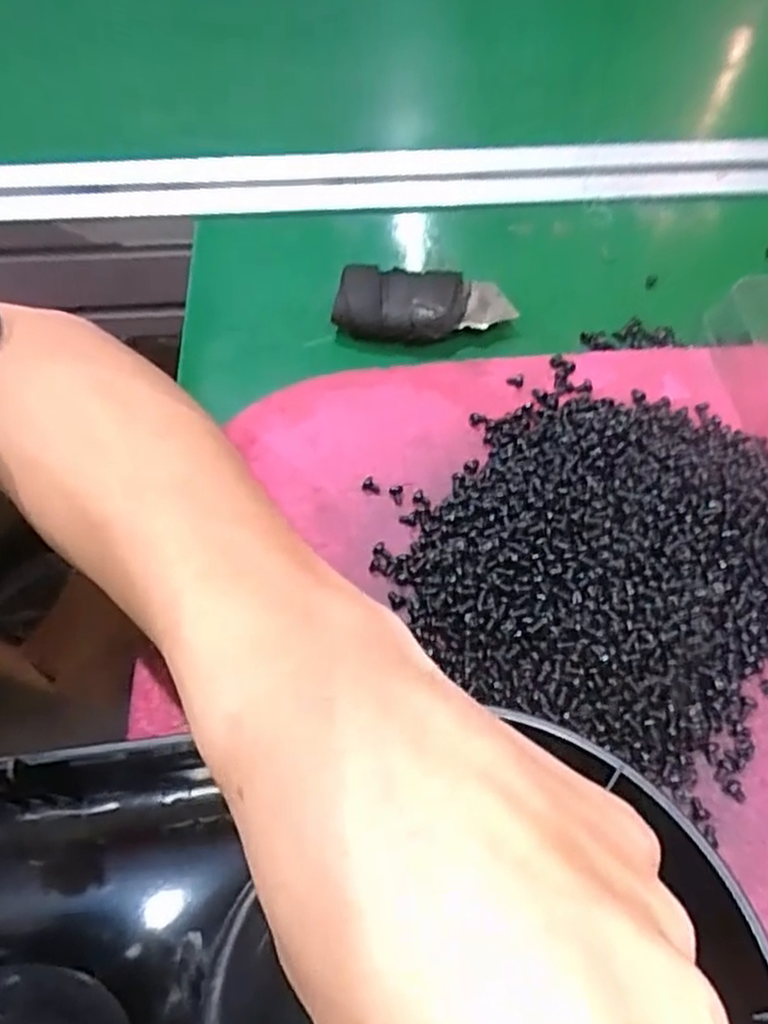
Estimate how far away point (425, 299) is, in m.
0.284
